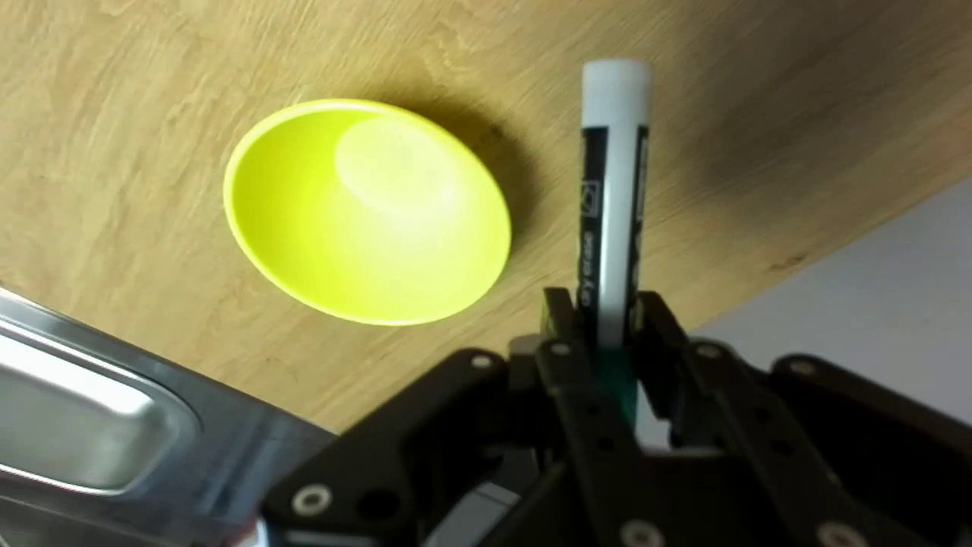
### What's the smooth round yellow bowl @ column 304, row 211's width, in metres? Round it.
~0.17 metres

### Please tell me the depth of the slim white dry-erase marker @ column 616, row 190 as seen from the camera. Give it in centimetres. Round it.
~14 centimetres

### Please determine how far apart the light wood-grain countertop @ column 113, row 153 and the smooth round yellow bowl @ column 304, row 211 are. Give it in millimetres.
~150 millimetres

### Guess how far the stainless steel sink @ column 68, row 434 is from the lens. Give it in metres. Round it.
~0.67 metres

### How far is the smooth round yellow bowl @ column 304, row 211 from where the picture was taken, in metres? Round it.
~0.37 metres

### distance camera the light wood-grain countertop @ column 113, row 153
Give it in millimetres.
~394 millimetres

